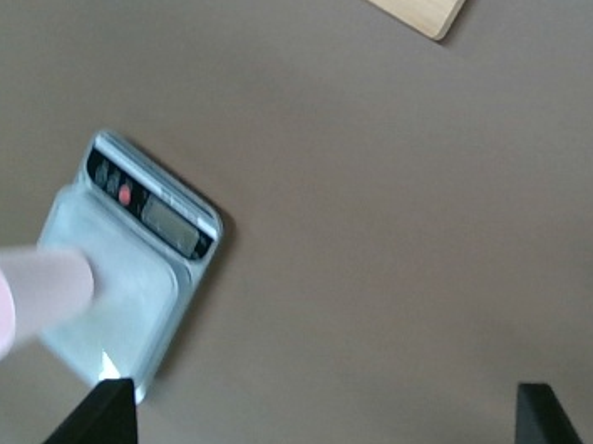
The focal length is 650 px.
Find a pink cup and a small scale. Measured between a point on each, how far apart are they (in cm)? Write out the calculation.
Pink cup: at (7, 295), depth: about 45.8 cm
Small scale: at (148, 233), depth: about 52.9 cm
Difference across the image: about 8.5 cm
Depth difference = 52.9 - 45.8 = 7.1 cm
Straight-line distance = sqrt(difference across the image^2 + depth difference^2) = sqrt(8.5^2 + 7.1^2) = 11.1 cm
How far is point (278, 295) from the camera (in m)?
0.515
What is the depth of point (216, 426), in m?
0.553
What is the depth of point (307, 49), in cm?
48.4
